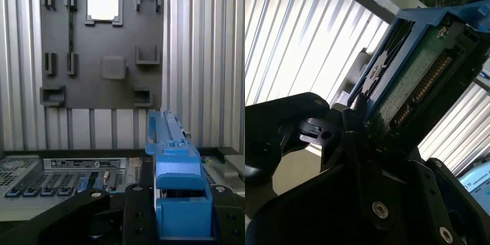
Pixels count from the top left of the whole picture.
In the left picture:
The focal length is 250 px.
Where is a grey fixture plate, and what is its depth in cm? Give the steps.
Position in the image: (99, 44)
Edges: (41, 43), (162, 45)
Size in the image = sqrt((162 - 41)^2 + (45 - 43)^2) = 121 px
Real size ≈ 20.8 cm
Distance = focal length * real size / size in the image = 250 * 20.8 / 121 = 43.0 cm
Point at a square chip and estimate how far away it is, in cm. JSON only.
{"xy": [103, 6], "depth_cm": 41.8}
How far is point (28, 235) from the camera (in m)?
0.080
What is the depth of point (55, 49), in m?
0.425
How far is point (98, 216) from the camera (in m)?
0.104
